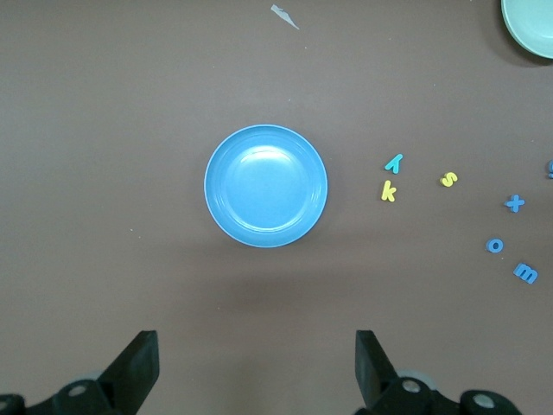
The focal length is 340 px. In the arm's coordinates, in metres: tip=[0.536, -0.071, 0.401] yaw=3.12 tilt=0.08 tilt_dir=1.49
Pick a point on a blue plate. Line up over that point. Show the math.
Blue plate: pixel (265, 188)
Going straight down, the gripper lands at: (274, 208)
Gap right in the picture ≈ -0.014 m
Gap up in the picture ≈ 0.034 m
Picture right, in the arm's axes = (cos(yaw), sin(yaw)) = (cos(3.12), sin(3.12)) = (-1.000, 0.022)
Picture up, in the arm's axes = (-sin(yaw), cos(yaw)) = (-0.022, -1.000)
Move = gap right · picture right + gap up · picture up = -0.014 · (-1.000, 0.022) + 0.034 · (-0.022, -1.000) = (0.013, -0.034) m
Target = tip + move = (0.536, -0.071) + (0.013, -0.034) = (0.549, -0.105) m
Distance to move = √(0.013² + (-0.034)²) = 0.036 m
Lined up to begin with (within 0.02 m)? 0.036 ≥ 0.02, so no
